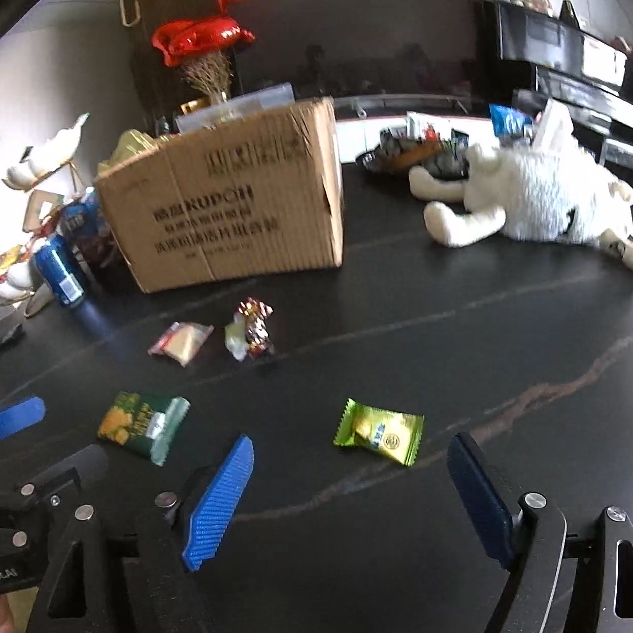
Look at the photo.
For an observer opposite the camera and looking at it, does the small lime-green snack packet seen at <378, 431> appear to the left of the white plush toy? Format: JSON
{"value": "no"}
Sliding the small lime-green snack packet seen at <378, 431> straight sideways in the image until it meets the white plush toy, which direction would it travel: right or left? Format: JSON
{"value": "right"}
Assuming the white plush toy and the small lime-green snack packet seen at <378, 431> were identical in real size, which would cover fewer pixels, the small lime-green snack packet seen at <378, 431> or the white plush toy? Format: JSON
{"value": "the white plush toy"}
